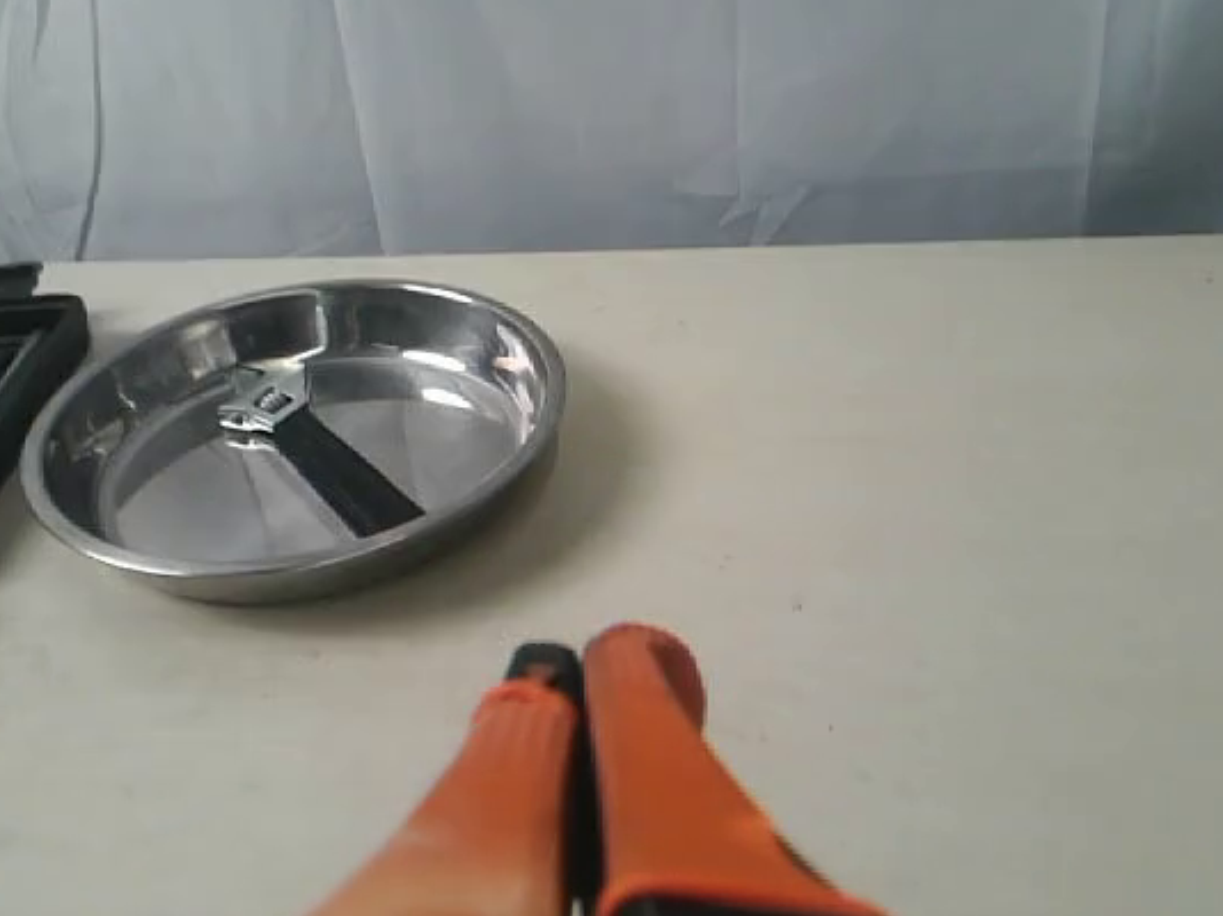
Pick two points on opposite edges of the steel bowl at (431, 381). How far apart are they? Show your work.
Physical size ≈ 21.8 cm
Edges: (33, 508), (564, 375)
Size in pixels = sqrt((564 - 33)^2 + (508 - 375)^2) = 547 px
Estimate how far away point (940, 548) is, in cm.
44.5
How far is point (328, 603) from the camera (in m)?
0.436
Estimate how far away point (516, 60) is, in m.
0.696
